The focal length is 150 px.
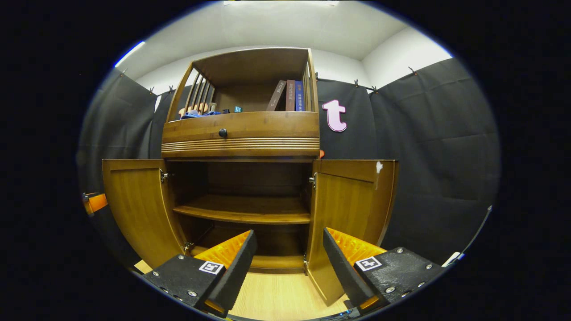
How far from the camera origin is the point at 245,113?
1.348 feet

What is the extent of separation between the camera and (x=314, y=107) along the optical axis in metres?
0.44

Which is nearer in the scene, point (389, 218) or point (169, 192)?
point (389, 218)

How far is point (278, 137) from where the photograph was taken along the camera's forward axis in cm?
41.0

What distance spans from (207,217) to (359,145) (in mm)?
1106

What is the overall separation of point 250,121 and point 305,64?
1.728 feet

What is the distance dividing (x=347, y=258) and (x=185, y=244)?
748 mm

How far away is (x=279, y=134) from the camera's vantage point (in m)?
0.41

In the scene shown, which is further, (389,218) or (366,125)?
(366,125)

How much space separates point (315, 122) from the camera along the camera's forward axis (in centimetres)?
41.9

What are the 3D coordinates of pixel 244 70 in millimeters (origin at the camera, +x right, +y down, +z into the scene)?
(-247, -621, 632)

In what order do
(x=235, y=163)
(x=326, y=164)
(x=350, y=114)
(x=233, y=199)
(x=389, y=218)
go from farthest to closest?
1. (x=350, y=114)
2. (x=235, y=163)
3. (x=233, y=199)
4. (x=326, y=164)
5. (x=389, y=218)

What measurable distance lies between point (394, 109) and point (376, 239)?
1.23 meters

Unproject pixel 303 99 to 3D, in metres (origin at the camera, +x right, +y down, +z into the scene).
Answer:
(0.085, -0.368, 0.641)

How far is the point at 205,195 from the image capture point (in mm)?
718

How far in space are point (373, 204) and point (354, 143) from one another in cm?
95.8

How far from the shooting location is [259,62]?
0.57 meters

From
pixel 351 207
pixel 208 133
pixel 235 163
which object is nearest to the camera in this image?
pixel 351 207

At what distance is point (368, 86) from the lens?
1.08 metres

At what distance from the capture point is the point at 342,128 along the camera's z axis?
0.99m

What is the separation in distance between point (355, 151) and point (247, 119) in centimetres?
87.7

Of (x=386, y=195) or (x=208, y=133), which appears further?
(x=208, y=133)

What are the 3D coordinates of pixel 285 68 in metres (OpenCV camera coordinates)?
(-0.007, -0.621, 0.647)
